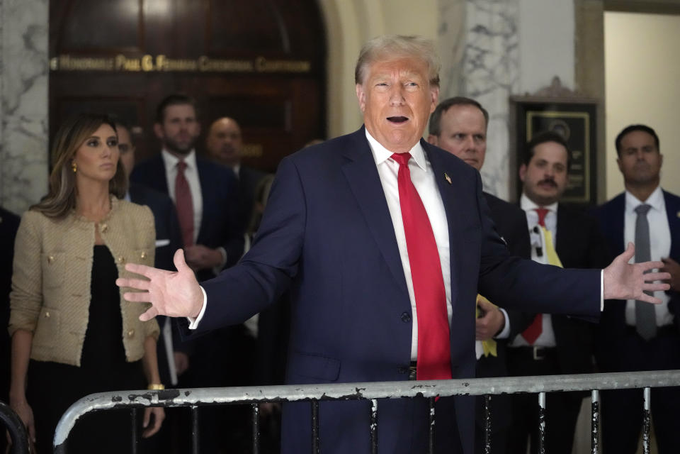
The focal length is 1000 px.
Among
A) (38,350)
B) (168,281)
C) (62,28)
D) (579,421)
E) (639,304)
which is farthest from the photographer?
(62,28)

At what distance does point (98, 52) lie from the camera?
24.4 ft

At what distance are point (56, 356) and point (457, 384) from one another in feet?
6.84

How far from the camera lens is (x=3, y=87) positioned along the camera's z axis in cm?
572

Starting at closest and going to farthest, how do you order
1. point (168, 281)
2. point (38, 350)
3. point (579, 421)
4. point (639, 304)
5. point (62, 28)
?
point (168, 281) < point (38, 350) < point (639, 304) < point (579, 421) < point (62, 28)

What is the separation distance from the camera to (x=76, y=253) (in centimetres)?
410

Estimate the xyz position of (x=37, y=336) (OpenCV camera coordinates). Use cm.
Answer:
(-123, 45, 409)

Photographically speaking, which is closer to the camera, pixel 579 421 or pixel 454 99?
pixel 454 99

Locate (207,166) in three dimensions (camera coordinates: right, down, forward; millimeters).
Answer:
(-791, -362, 6004)

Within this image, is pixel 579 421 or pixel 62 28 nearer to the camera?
pixel 579 421

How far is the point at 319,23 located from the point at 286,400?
587 centimetres

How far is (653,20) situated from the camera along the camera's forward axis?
1127cm

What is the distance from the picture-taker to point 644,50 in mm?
11289

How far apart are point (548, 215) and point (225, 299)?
253 cm

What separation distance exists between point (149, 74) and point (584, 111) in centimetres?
326

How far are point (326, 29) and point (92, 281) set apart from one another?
425cm

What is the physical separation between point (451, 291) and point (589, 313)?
46 cm

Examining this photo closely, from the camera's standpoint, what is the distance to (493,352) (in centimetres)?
404

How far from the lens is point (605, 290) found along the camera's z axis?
10.1 ft

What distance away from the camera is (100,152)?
4.27 m

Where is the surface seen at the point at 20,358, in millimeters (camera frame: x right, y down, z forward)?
(-1287, 530, 4047)

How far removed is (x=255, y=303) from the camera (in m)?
2.79

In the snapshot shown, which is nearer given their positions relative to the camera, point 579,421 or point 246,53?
point 579,421
